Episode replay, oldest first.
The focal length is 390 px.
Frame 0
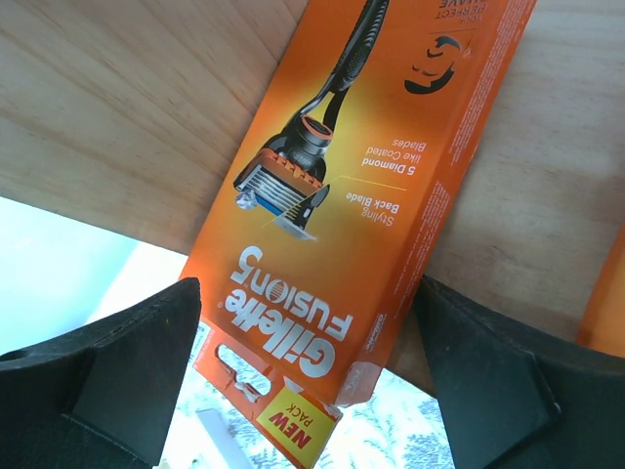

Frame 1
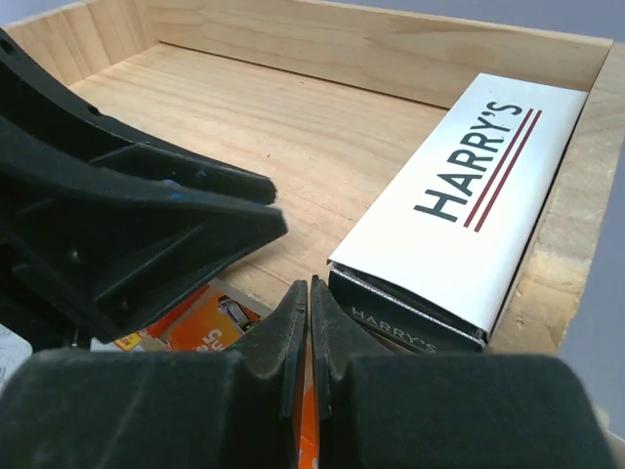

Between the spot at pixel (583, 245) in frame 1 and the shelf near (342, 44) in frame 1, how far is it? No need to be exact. 22 cm.
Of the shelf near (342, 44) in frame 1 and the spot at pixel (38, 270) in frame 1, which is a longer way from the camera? The shelf near (342, 44) in frame 1.
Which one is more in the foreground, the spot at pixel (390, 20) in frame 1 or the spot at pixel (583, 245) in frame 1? The spot at pixel (583, 245) in frame 1.
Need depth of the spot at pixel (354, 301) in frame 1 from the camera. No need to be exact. 14 cm.
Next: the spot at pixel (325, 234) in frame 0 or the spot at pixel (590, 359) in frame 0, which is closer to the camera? The spot at pixel (590, 359) in frame 0.
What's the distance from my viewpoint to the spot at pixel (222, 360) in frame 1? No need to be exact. 3 cm.
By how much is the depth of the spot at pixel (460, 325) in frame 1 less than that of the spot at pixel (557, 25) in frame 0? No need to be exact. 4 cm.
